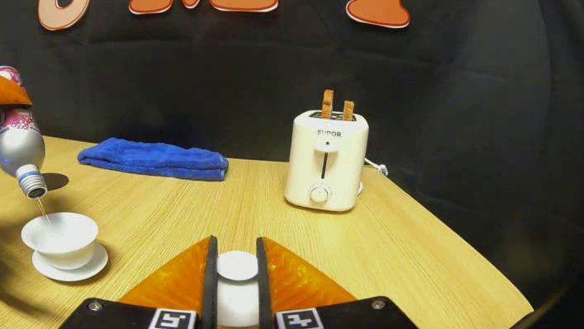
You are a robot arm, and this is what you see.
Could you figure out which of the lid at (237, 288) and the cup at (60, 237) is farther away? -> The cup.
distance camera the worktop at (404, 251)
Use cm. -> About 32.6 centimetres.
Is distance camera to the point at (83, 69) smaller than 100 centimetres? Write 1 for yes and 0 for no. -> 1
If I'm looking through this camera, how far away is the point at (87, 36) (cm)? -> About 44.9 centimetres.
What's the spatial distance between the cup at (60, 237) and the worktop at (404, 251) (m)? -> About 0.409 metres.
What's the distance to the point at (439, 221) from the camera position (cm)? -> About 40.4 centimetres.
